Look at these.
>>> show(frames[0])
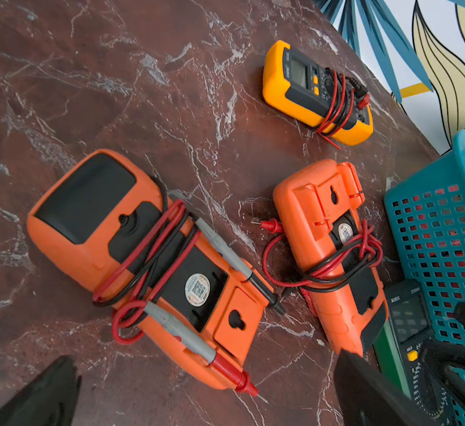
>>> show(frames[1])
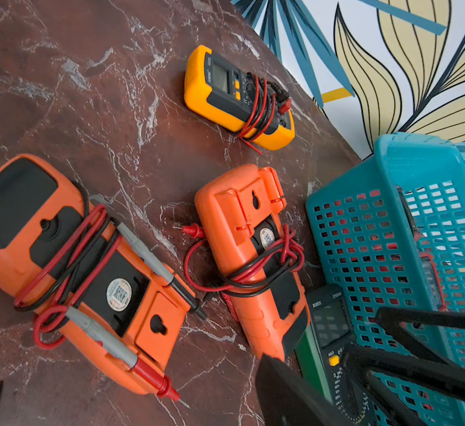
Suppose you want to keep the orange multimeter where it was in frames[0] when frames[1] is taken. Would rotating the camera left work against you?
no
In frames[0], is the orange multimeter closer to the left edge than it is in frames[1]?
no
